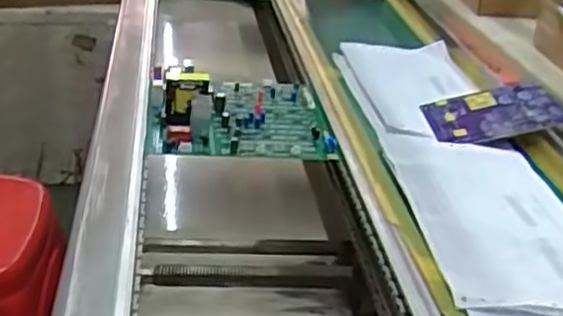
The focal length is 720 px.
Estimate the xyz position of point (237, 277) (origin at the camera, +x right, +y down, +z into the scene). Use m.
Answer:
(-0.038, 0.104, 0.627)

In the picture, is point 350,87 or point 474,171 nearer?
point 474,171

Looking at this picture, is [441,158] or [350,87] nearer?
[441,158]

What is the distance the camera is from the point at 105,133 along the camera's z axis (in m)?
0.656

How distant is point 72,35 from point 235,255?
4.513 ft

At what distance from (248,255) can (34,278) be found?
43.7 cm

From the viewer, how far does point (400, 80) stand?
0.851m

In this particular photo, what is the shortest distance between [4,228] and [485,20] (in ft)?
2.430

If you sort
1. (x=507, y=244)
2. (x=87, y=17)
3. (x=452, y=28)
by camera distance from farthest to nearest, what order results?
(x=87, y=17)
(x=452, y=28)
(x=507, y=244)

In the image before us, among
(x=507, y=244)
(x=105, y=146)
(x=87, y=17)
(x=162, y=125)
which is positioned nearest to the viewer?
(x=507, y=244)

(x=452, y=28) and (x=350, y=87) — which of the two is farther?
(x=452, y=28)

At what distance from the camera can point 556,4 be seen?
0.899 meters

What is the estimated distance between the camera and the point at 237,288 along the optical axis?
64.4 cm

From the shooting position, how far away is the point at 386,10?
1240 millimetres

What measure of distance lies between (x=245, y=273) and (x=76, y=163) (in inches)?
56.34

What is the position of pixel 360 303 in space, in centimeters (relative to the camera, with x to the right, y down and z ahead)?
(7.0, 13.0, 65.0)

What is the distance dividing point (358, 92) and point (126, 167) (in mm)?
322

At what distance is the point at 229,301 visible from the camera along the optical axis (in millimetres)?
641

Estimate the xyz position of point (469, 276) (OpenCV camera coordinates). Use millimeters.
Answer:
(129, 81, 504)

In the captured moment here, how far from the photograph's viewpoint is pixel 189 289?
63.2 centimetres

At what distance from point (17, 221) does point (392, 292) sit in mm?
680

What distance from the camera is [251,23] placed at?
4.563 feet

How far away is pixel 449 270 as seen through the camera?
0.512 meters
